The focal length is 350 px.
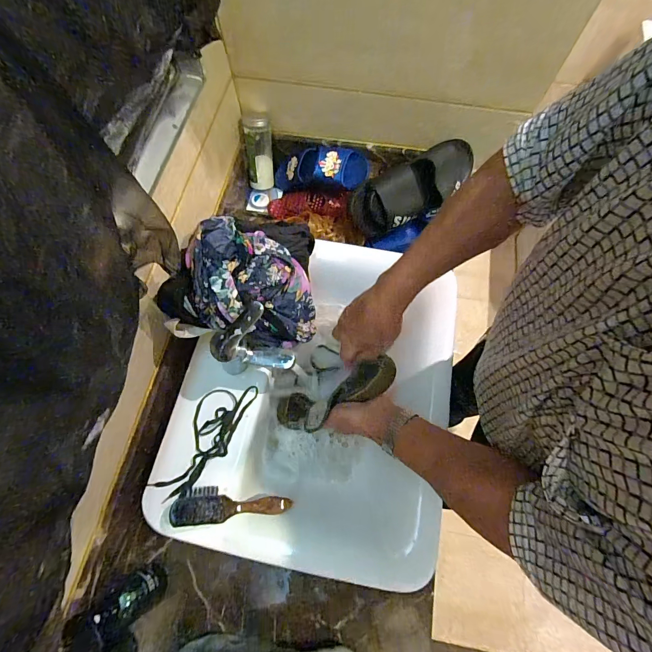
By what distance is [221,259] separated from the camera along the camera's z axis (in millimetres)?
510

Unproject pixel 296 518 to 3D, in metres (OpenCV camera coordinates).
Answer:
(-0.049, 0.316, 0.574)

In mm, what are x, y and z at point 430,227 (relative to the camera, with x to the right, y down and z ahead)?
(132, -124, 438)

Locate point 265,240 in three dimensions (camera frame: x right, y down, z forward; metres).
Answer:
(-0.092, -0.131, 0.534)

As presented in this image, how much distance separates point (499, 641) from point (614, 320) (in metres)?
1.499

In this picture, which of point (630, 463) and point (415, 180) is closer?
point (630, 463)

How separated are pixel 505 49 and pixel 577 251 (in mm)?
559

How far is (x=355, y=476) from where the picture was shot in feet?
2.087

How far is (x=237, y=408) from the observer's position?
584 mm

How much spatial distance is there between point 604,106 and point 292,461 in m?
0.624

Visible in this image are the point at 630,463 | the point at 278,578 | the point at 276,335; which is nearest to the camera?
the point at 630,463

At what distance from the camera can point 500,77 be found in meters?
0.665

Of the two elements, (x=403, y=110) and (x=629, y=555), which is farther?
(x=403, y=110)

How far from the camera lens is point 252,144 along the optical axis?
2.635ft

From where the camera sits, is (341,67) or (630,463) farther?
(341,67)

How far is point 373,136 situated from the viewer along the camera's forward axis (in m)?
0.784

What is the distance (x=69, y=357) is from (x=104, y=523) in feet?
1.158

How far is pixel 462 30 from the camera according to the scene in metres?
0.599

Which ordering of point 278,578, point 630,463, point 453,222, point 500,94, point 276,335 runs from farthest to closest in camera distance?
point 500,94
point 278,578
point 276,335
point 453,222
point 630,463

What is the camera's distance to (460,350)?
60.87 inches

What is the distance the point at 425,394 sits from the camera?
2.055 feet

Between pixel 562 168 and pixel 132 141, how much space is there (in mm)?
475

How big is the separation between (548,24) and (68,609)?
1164 mm
